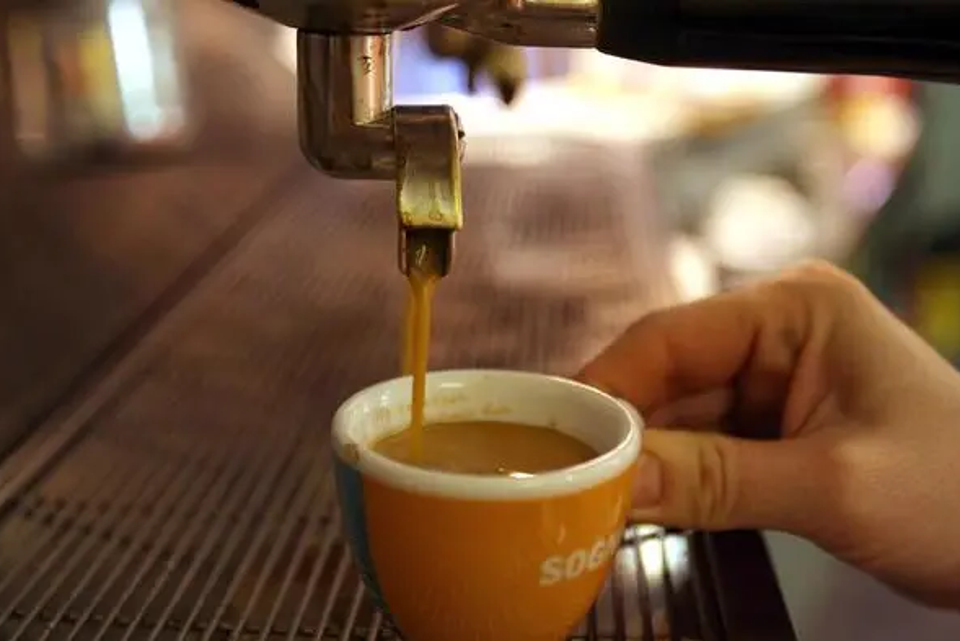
**Question:** Tell me how wide the brass fitting seen at (427, 186) is.
**Answer:** 1.3 centimeters

**Question:** Please, the length of the white cup rim seen at (489, 483)?
**Answer:** 6.3 centimeters

**Question:** Looking at this picture, how long is the coffee in cup seen at (484, 447)?
**Answer:** 5.0 centimeters

**Question:** How far does the camera sit from the portafilter spout seen at (383, 139)?
**Answer:** 41.9 centimeters

**Question:** depth of the brass fitting seen at (427, 186)
**Answer:** 40.9 centimeters

